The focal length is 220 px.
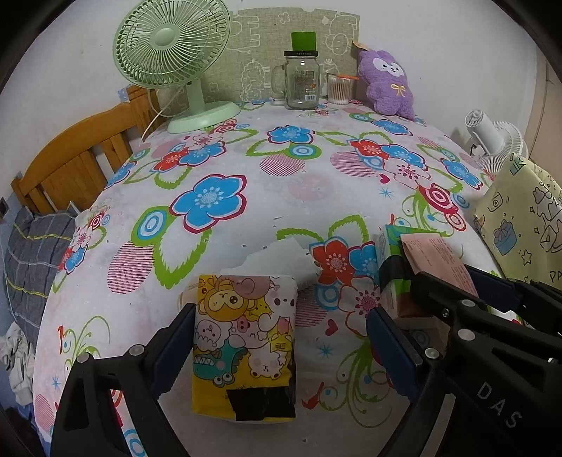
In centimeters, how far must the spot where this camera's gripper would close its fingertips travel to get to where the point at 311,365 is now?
4.3

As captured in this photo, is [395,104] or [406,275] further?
[395,104]

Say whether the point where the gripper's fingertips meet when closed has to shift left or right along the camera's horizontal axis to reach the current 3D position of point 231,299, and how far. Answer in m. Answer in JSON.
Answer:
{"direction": "left", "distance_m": 0.025}

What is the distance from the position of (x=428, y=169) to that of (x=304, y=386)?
0.306 metres

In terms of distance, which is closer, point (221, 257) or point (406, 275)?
point (406, 275)

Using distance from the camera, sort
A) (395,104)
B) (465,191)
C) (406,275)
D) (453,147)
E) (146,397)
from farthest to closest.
(395,104), (453,147), (465,191), (406,275), (146,397)

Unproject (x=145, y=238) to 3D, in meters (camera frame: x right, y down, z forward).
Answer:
(-0.135, -0.008, 0.183)

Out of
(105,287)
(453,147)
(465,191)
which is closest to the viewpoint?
(105,287)

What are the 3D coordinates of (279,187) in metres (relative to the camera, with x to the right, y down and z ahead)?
(-0.004, -0.060, 0.217)

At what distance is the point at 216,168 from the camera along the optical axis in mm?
254

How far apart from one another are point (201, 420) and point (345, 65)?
28.42 inches

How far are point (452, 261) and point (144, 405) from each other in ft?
0.587

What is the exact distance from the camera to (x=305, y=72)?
343mm

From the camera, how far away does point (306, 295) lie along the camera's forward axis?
0.465ft

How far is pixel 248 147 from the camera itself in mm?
287

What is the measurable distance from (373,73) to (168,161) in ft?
1.656

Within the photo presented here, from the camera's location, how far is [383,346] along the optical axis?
8.8 cm

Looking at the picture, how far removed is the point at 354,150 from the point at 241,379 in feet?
0.961

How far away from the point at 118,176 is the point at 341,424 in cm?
43.8

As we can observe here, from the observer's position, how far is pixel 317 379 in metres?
0.106

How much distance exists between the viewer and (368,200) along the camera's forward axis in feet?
0.656

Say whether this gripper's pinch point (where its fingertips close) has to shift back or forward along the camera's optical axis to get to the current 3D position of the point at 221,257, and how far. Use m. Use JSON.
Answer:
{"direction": "forward", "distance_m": 0.034}

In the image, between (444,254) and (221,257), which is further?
(221,257)

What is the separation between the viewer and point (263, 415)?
0.251ft

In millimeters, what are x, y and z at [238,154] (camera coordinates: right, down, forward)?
(-62, -125, 274)

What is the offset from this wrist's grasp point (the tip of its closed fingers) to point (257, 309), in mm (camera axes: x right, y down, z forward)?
(-12, -5, -31)

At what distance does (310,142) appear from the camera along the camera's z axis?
11.30 inches
